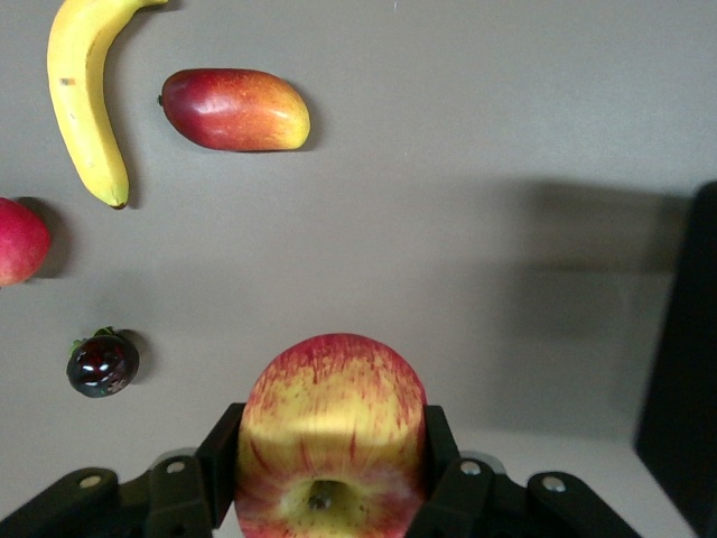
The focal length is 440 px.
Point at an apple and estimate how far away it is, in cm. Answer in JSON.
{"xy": [332, 428], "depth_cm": 12.5}
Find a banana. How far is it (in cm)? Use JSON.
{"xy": [85, 27], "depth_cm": 34.7}
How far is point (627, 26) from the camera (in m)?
0.362
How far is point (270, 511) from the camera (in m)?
0.129
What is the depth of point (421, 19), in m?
0.365
